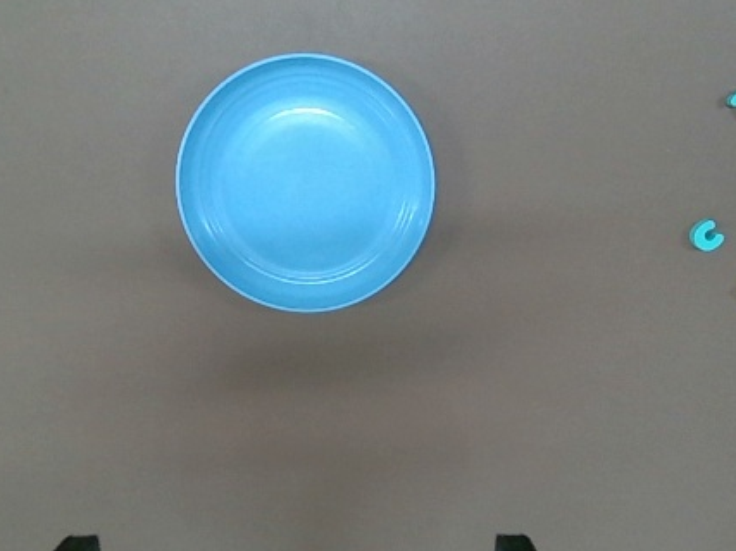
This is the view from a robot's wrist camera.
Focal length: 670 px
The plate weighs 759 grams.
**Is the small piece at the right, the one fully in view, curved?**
Yes, it is curved.

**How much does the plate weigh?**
The plate weighs 759 grams.

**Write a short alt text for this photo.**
A round blue dish sits on a plain grey-brown surface, with small turquoise pieces near the right edge.

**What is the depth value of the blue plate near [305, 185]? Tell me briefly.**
Relative to the camera, the blue plate near [305, 185] sits at a depth of 0.527 metres.

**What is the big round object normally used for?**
It is normally used for serving or holding food.

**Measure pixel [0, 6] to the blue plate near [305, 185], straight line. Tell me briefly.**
The segment joining pixel [0, 6] and the blue plate near [305, 185] has a length of 0.261 metres.

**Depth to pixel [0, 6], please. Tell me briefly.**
The estimated depth of pixel [0, 6] from the camera is 0.487 metres.

